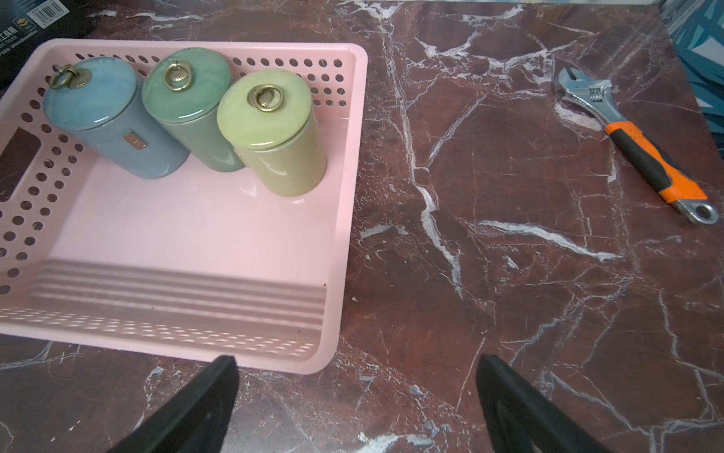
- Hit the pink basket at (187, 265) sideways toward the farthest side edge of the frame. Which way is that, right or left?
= right
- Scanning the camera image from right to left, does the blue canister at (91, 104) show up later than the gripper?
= yes
